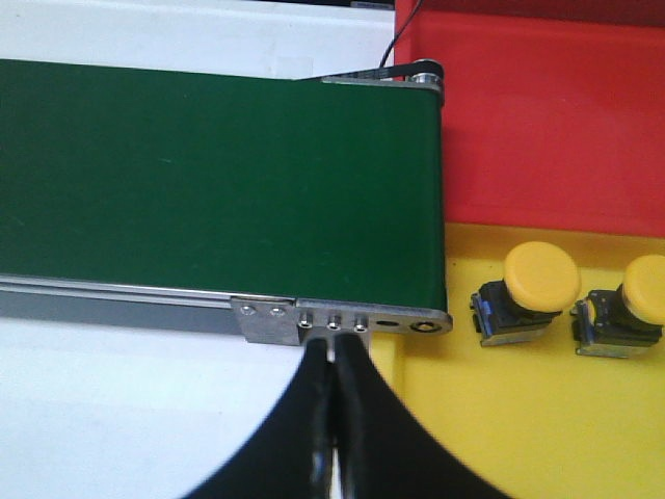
Width-wise, the yellow button near 541,274 comes in at 4 cm.
Going straight from the red tray near 555,109 to the yellow tray near 551,421 covers 24 cm.
